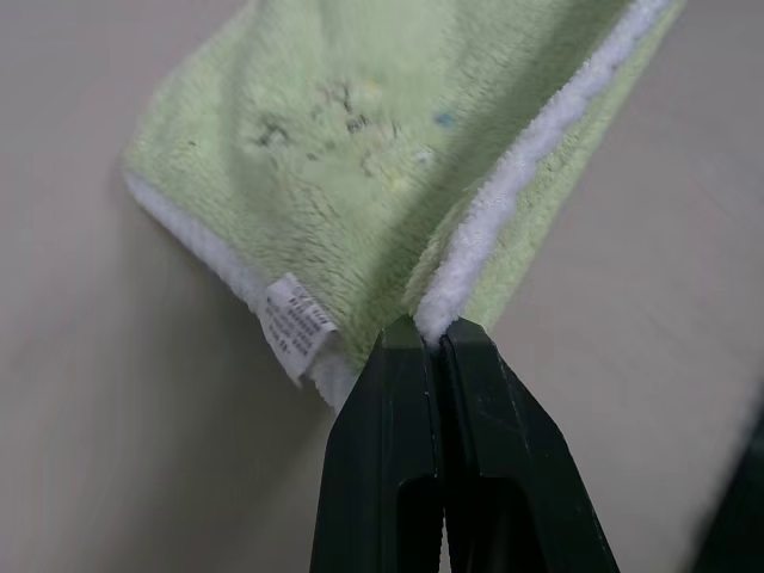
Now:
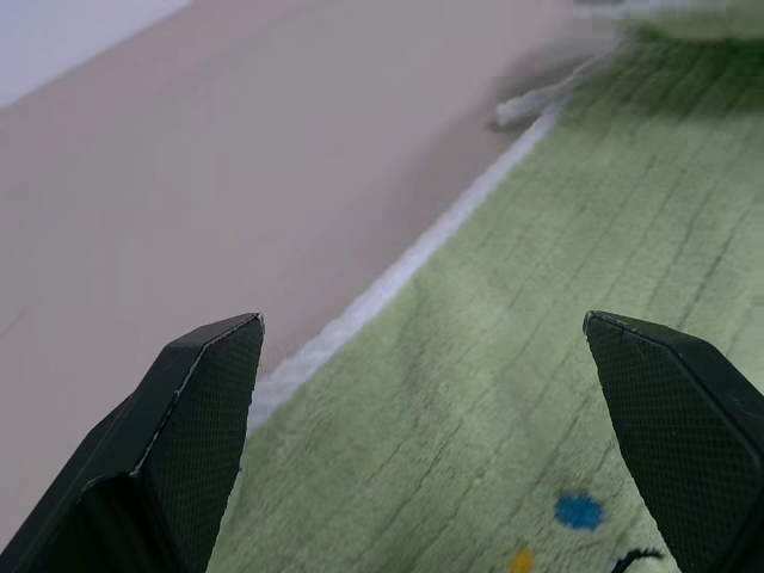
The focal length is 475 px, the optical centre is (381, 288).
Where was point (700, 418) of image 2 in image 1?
on the gripper
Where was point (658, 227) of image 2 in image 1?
out of view
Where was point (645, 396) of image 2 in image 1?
on the gripper
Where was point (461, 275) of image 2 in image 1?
out of view
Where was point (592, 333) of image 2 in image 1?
on the gripper
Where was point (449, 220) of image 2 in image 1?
out of view
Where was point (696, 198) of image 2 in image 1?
out of view
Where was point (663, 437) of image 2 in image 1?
on the gripper
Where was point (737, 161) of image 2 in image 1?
out of view
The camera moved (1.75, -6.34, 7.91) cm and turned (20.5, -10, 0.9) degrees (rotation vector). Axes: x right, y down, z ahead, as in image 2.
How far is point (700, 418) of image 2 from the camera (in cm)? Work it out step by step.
Same point in image 1: it moves with the camera, so can't triangulate
Estimated depth ≈ 6.5 cm
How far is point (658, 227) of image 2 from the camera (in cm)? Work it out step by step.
Same point in image 1: out of view, so can't triangulate
Estimated depth ≈ 16.2 cm
